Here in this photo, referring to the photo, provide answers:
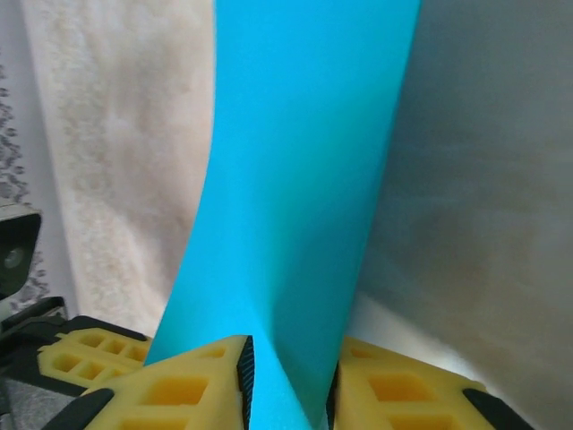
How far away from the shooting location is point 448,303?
0.299 ft

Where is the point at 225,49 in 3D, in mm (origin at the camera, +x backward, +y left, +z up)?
(-130, 23, 63)

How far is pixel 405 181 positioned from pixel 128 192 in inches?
9.56

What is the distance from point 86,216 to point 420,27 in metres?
0.44

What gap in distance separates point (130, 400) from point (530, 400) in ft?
0.28

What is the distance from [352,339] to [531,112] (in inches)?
2.46

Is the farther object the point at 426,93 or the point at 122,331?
the point at 122,331

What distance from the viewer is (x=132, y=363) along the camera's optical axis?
162 mm

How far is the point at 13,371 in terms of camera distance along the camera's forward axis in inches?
5.49

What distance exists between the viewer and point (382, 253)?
0.10 metres

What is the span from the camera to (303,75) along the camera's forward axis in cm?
10.7

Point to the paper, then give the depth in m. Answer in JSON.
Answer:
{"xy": [295, 179], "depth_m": 0.112}

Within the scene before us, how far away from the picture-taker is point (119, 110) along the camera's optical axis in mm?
259

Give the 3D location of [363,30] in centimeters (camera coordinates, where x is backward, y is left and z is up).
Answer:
(-9.1, -2.0, 4.9)

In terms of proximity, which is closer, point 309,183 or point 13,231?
point 309,183

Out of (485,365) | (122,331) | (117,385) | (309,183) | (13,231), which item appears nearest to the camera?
(117,385)

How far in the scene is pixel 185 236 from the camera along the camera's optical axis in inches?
8.23

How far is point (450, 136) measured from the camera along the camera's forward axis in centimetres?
8.3
